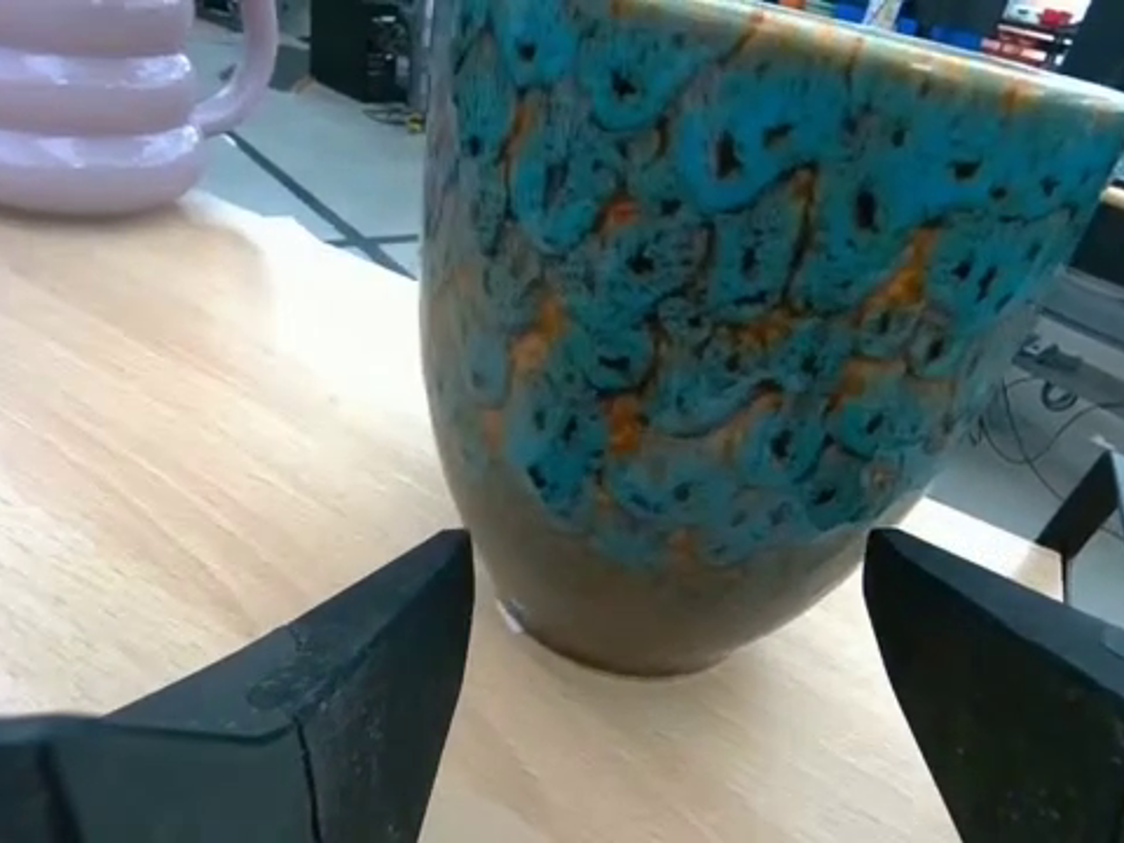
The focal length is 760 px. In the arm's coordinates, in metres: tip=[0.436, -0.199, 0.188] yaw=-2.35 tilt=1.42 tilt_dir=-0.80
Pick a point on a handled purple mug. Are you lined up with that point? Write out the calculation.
Handled purple mug: pixel (59, 120)
Where the gripper would land if lowered straight down: (618, 760)
Offset right in the image ≈ -0.186 m
Offset up in the image ≈ 0.163 m
Image right, in the arm's axes = (cos(yaw), sin(yaw)) = (cos(-2.35), sin(-2.35)) = (-0.703, -0.711)
Image up, in the arm's axes = (-sin(yaw), cos(yaw)) = (0.711, -0.703)
Move = offset right * image right + offset up * image up = -0.186 * (-0.703, -0.711) + 0.163 * (0.711, -0.703) = (0.247, 0.018) m
Goal = tip + move = (0.436, -0.199) + (0.247, 0.018) = (0.683, -0.181) m
Distance to move = sqrt(0.247^2 + 0.018^2) = 0.248 m
Lined up (within 0.02 m)? 0.248 >= 0.02, so no
